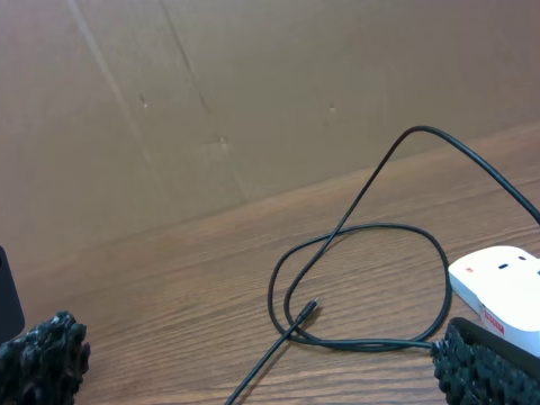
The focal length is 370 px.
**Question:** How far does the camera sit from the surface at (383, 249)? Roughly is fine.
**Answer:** Roughly 412 millimetres from the viewpoint.

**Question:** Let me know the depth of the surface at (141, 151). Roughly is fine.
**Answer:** Looks like 649 millimetres.

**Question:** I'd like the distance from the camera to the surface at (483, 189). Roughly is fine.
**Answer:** Approximately 441 millimetres.

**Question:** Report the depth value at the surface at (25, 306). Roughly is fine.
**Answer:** About 617 millimetres from the camera.

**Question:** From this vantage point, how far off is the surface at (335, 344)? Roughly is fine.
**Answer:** About 315 millimetres.

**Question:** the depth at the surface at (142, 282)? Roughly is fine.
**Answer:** The surface at (142, 282) sits about 545 millimetres away.

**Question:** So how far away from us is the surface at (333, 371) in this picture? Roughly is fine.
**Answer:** It's roughly 296 millimetres from the lens.

